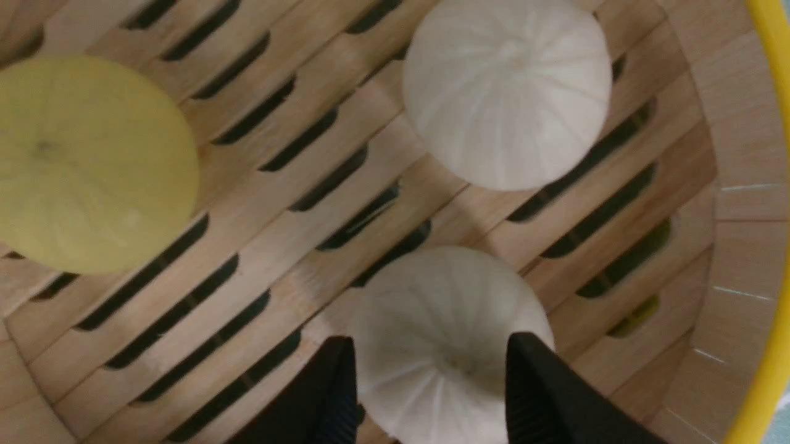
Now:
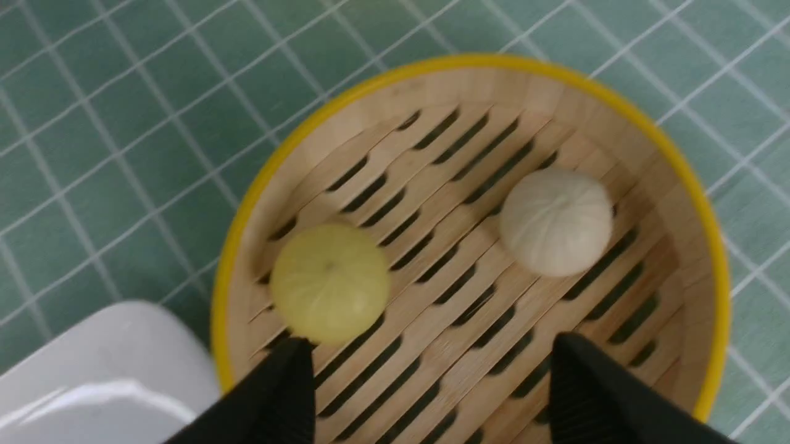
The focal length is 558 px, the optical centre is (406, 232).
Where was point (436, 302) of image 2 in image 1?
[295, 206]
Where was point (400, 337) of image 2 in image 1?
[235, 257]
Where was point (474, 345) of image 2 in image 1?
[357, 280]
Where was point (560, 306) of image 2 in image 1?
[504, 230]
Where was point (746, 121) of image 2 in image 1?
out of view
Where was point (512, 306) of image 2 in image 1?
[424, 223]
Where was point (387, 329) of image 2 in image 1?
[213, 244]
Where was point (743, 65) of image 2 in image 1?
out of view
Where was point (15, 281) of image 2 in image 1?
out of view
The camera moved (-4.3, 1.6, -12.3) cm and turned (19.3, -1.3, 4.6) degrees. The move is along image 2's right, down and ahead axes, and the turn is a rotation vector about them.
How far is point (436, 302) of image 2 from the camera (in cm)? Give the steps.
In image 1: (295, 206)
Lens distortion: small
Corrected for the turn = (295, 206) rotated by (-19.3, 1.3, -4.6) degrees = (310, 407)
Shift in x = 310 − 436 = -126 px
Pixels from centre = 310 − 406 = -96 px
Depth = (focal length × move right − pixels from centre × move ahead) ÷ shift = (558 × (-4.3) − (-96) × (-12.3)) ÷ (-126) = (-2399.4 − 1180.8) ÷ (-126) = -3580.2 ÷ (-126) = 28.4 cm
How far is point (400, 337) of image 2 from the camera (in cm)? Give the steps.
In image 1: (235, 257)
Lens distortion: small
Corrected for the turn = (235, 257) rotated by (-19.3, 1.3, -4.6) degrees = (246, 470)
Shift in x = 246 − 400 = -154 px
Pixels from centre = 246 − 406 = -160 px
Depth = (focal length × move right − pixels from centre × move ahead) ÷ shift = (558 × (-4.3) − (-160) × (-12.3)) ÷ (-154) = (-2399.4 − 1968) ÷ (-154) = -4367.4 ÷ (-154) = 28.4 cm
